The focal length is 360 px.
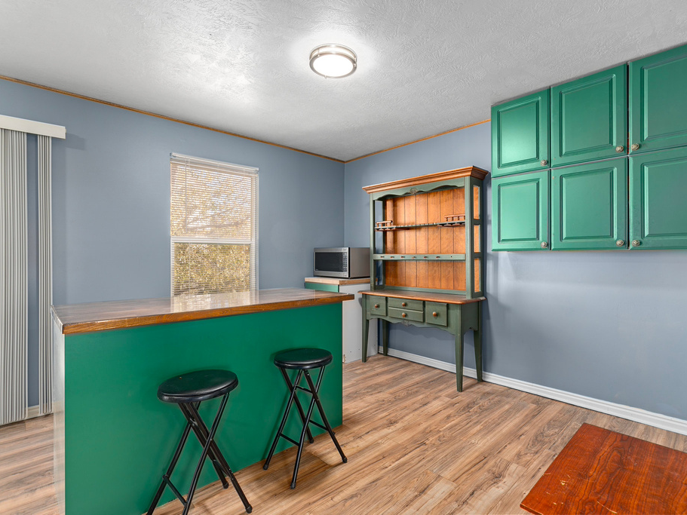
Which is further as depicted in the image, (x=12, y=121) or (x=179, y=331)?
(x=12, y=121)

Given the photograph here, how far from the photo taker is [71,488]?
5.35ft

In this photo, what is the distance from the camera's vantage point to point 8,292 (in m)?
2.77

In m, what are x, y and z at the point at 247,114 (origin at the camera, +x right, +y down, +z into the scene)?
(-0.88, -1.32, 3.39)

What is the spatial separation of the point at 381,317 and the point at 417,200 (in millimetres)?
1384

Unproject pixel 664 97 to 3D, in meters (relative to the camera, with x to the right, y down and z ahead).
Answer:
(2.07, -1.03, 2.23)

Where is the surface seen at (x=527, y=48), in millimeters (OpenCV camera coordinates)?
(1180, -1337, 2254)

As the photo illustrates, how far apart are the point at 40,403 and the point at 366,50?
3.56 metres

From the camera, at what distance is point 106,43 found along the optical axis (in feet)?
7.53

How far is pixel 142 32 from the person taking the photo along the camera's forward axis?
2179 mm

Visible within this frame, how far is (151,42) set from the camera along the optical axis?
89.6 inches

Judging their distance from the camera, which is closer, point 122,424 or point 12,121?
point 122,424

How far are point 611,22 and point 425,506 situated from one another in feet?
9.21

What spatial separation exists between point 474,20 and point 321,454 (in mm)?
2719

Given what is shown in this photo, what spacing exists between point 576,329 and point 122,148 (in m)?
4.12

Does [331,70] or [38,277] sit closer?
[331,70]

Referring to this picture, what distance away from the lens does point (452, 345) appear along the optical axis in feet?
12.4

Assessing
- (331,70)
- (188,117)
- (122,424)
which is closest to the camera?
(122,424)

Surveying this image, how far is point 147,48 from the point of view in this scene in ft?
7.66

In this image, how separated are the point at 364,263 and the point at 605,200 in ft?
8.21

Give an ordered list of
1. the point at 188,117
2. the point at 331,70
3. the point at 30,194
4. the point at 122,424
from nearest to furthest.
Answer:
the point at 122,424 < the point at 331,70 < the point at 30,194 < the point at 188,117

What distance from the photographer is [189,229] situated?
3612mm

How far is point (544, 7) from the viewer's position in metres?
1.88
